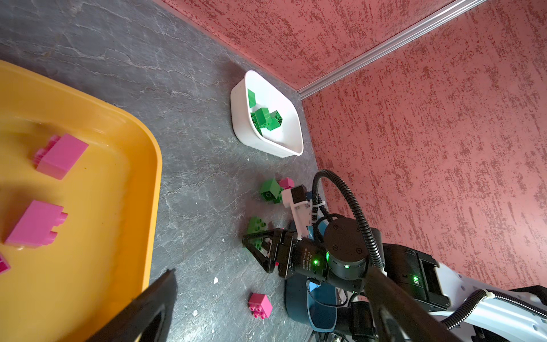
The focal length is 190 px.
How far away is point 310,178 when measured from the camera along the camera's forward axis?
0.741 m

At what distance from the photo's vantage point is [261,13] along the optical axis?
18.34 inches

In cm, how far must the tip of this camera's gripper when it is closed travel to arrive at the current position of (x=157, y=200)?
16.7

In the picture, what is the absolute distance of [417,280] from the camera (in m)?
0.251

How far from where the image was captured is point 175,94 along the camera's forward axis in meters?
0.339

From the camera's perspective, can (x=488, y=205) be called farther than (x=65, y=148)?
Yes

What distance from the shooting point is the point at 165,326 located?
0.084 metres

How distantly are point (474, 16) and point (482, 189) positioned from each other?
0.506 meters

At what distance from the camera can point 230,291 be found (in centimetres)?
33.1

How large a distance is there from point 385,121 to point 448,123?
0.184m

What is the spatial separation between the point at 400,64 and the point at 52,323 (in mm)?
992

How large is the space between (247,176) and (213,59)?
26.4cm

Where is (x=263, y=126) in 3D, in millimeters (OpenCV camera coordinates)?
(-22, -109, 516)

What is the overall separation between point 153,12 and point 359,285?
52.1 centimetres

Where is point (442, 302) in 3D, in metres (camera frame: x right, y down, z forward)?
(0.214, 0.155, 0.240)

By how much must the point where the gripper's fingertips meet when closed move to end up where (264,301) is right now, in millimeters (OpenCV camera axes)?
(-12, 172, 255)

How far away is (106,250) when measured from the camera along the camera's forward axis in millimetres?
209

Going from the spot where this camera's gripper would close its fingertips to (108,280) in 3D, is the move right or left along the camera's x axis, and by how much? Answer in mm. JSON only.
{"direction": "left", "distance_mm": 171}

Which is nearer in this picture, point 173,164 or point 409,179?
point 173,164

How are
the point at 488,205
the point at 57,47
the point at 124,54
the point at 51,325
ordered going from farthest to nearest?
the point at 488,205
the point at 124,54
the point at 57,47
the point at 51,325

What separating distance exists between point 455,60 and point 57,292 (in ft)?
3.343

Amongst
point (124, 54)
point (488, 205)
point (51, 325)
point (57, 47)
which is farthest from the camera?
point (488, 205)

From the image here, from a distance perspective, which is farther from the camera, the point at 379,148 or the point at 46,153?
the point at 379,148

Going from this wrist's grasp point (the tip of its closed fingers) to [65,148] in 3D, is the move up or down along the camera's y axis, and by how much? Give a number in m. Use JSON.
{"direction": "up", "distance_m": 0.070}

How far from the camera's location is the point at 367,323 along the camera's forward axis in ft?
1.554

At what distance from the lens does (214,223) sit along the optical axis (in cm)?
33.9

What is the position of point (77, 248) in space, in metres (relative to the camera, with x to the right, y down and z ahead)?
(-0.195, 0.074, 0.193)
